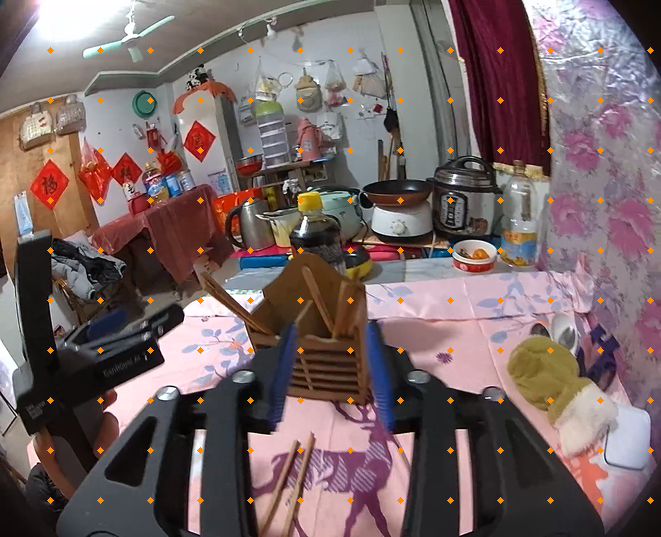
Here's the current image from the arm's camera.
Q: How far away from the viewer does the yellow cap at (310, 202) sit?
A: About 0.34 m
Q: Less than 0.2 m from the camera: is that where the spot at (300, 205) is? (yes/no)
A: No
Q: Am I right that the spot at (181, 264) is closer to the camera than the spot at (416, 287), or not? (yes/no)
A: No
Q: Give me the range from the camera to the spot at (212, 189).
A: About 2.06 m
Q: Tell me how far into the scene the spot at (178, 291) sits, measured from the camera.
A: About 1.78 m
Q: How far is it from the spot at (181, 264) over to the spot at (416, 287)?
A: About 1.74 m
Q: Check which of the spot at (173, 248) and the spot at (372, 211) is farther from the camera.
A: The spot at (173, 248)
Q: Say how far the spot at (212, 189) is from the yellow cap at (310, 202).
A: About 2.09 m
